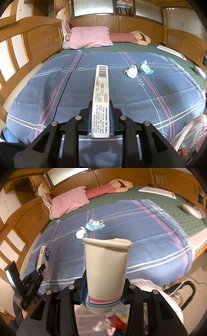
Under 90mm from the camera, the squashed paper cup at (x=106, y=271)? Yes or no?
Yes

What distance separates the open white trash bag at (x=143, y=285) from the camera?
About 135mm

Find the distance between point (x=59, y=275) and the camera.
About 277mm

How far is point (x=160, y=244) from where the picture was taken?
About 230mm

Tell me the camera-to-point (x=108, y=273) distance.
About 61mm

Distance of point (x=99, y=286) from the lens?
About 65mm

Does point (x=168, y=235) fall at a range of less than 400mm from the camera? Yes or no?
Yes

